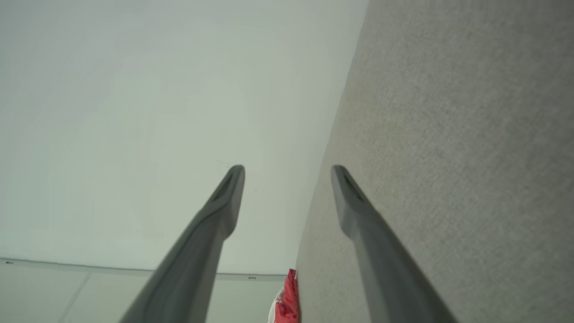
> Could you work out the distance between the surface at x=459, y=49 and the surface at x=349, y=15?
42 centimeters.
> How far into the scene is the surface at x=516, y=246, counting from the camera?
11 centimeters.
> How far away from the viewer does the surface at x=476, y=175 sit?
13 centimeters.
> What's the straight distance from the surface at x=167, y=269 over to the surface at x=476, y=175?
17 centimeters.
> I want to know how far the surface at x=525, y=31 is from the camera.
11 centimeters.
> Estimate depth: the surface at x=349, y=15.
49 centimeters.
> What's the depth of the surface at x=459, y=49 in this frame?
15 centimeters.
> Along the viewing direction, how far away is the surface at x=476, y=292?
13 centimeters.
